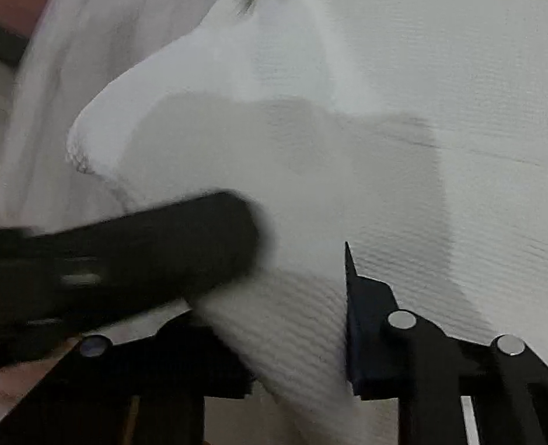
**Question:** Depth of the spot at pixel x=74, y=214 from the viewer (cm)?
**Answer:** 38.4

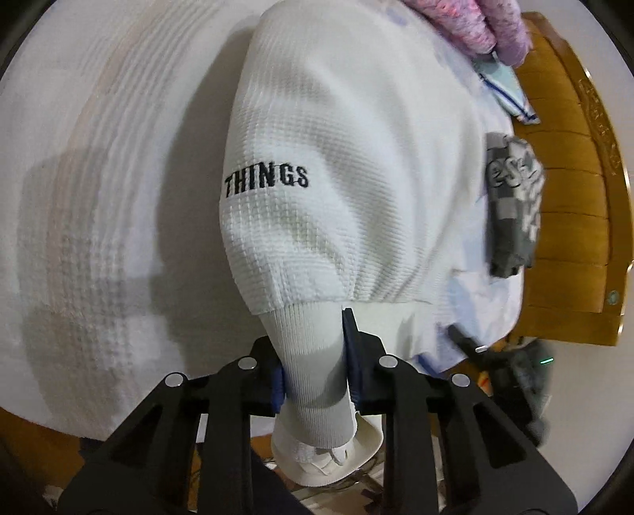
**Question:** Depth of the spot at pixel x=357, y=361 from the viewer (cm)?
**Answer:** 8.2

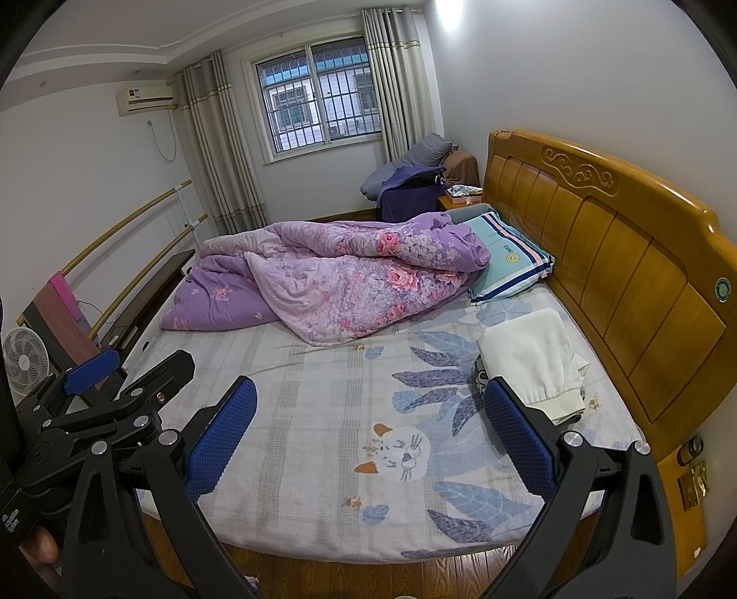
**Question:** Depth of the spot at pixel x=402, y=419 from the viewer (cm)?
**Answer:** 75.0

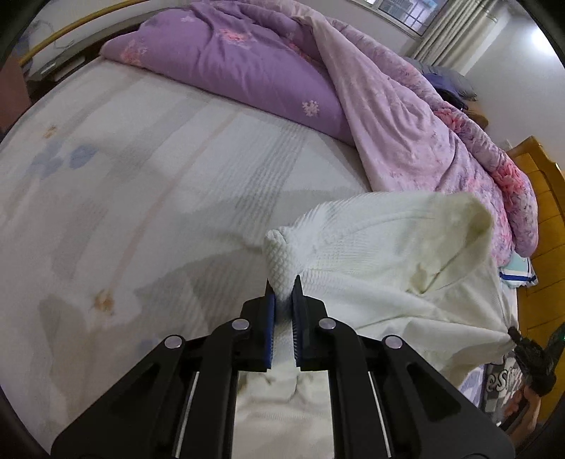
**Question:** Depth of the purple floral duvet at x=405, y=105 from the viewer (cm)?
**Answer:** 36.1

